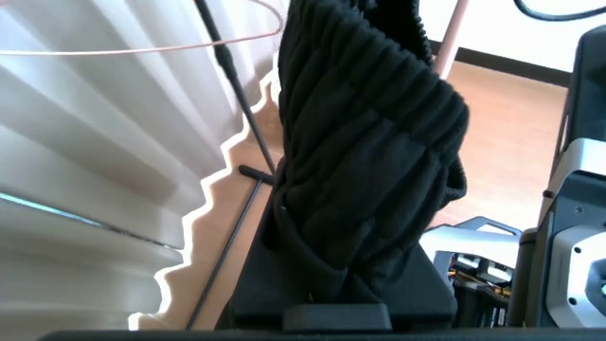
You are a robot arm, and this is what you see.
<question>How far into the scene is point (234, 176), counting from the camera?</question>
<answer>Around 1.50 metres.</answer>
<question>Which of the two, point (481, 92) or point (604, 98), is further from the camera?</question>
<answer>Point (481, 92).</answer>
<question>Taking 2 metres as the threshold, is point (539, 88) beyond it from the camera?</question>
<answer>No.</answer>
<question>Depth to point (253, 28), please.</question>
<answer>Around 1.32 metres.</answer>
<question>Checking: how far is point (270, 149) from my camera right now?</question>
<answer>Around 1.53 metres.</answer>
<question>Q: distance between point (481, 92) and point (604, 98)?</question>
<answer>Around 1.24 metres.</answer>
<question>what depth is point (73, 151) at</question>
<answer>Around 0.76 metres.</answer>
